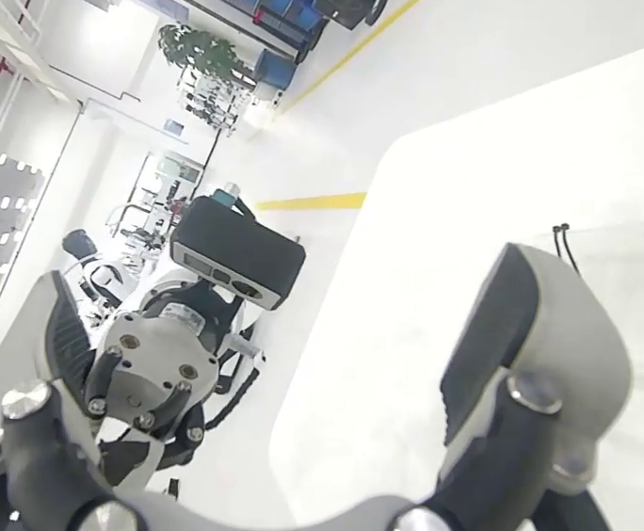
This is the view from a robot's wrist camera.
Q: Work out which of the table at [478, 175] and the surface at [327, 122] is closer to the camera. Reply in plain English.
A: It's the table at [478, 175].
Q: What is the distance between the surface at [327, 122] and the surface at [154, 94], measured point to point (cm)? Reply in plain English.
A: Close to 420 cm.
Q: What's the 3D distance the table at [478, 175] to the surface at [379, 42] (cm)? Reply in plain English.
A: About 304 cm apart.
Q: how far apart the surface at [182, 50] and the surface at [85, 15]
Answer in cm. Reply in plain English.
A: roughly 230 cm
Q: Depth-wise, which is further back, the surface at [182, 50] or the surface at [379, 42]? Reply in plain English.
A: The surface at [182, 50] lies farther out.
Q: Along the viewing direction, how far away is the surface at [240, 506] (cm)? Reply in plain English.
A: Roughly 234 cm.
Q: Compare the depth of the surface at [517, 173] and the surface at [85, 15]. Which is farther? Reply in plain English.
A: The surface at [85, 15], it's more distant.
